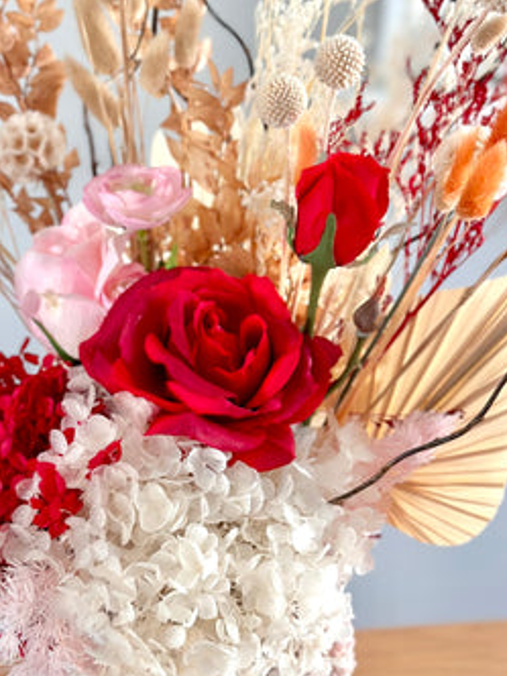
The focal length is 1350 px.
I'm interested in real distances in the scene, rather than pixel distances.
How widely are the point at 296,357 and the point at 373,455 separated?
0.36ft

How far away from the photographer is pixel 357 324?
71 cm

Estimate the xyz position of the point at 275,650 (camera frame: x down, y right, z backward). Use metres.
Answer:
(0.16, 0.01, -0.71)

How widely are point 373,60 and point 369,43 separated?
3 cm

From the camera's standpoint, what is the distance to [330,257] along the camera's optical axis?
2.20 feet

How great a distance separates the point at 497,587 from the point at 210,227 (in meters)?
1.07

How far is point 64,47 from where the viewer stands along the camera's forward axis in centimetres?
128

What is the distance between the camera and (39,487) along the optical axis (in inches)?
26.7

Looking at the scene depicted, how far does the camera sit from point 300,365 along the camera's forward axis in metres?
0.69

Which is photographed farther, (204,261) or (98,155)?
(98,155)

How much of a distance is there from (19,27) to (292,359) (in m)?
0.28

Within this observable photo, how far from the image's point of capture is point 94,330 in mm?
735

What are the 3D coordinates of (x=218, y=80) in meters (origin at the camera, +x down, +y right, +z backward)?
(-0.14, -0.02, -0.75)

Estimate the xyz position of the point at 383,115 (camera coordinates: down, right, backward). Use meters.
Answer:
(-0.14, 0.08, -0.85)

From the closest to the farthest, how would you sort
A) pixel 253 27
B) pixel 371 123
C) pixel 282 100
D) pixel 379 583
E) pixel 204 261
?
pixel 282 100 < pixel 204 261 < pixel 371 123 < pixel 253 27 < pixel 379 583

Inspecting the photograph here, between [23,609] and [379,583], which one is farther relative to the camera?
[379,583]

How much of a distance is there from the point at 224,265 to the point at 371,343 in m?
0.09

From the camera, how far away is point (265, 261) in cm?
77

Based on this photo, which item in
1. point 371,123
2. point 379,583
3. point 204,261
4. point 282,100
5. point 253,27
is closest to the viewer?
point 282,100

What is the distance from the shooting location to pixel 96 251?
0.74 m

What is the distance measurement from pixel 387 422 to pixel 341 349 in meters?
0.09

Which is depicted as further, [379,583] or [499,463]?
[379,583]

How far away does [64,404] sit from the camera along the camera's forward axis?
0.70 meters
